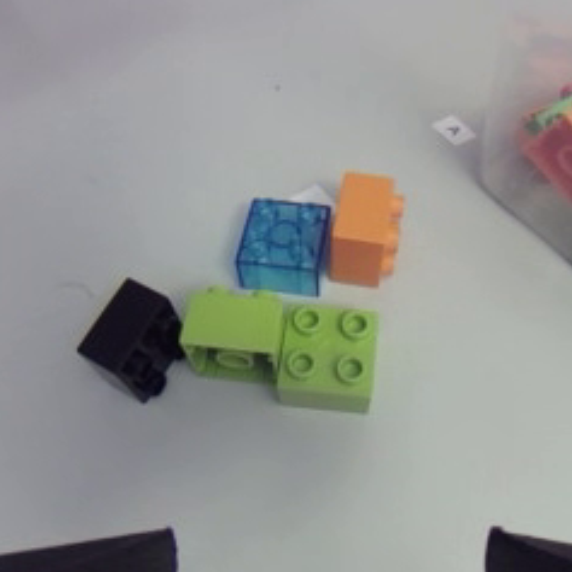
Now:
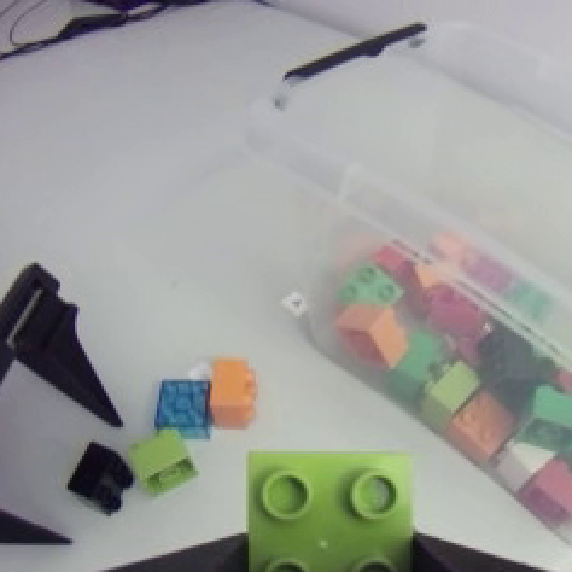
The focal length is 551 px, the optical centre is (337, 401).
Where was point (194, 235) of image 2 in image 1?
[309, 37]
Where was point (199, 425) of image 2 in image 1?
[306, 270]
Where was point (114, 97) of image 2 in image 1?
out of view
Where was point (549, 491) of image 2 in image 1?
out of view
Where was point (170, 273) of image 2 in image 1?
[273, 75]
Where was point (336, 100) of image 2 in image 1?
out of view
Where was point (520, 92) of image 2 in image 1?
out of view
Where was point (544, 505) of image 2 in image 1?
out of view
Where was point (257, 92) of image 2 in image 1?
out of view
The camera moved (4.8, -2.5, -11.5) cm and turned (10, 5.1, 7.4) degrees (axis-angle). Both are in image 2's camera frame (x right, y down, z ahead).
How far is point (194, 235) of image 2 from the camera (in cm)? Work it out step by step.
Match in image 1: (309, 37)
Lens distortion: too large to triangulate
Estimated depth ~ 41.2 cm
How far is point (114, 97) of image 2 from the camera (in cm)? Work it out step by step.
Match in image 1: out of view, so can't triangulate
Estimated depth ~ 52.4 cm
